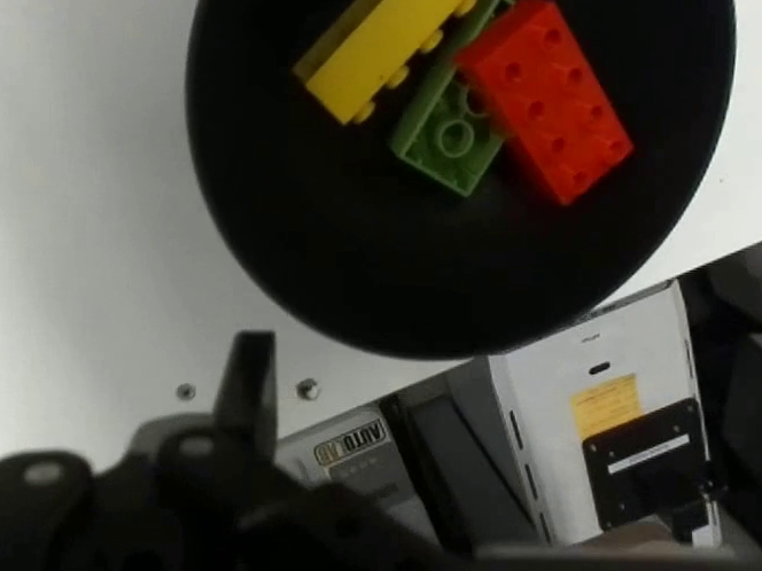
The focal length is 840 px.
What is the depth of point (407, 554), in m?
0.087
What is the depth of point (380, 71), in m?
0.281
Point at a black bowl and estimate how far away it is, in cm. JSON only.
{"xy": [421, 272], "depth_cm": 31.3}
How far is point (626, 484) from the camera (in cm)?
91.8
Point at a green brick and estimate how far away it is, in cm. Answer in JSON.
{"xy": [442, 140], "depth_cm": 30.5}
